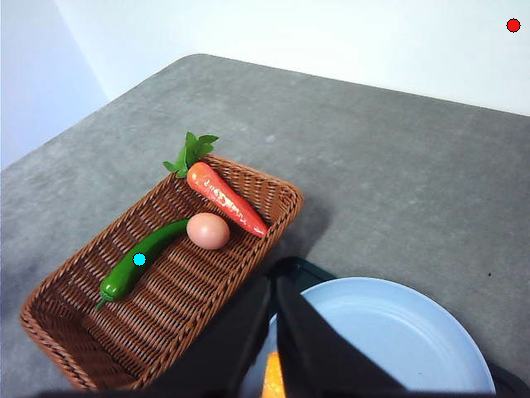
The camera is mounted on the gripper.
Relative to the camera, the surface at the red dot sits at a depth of 48.3 cm.
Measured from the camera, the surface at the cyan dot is 44.0 cm away.
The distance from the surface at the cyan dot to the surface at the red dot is 55.6 cm.
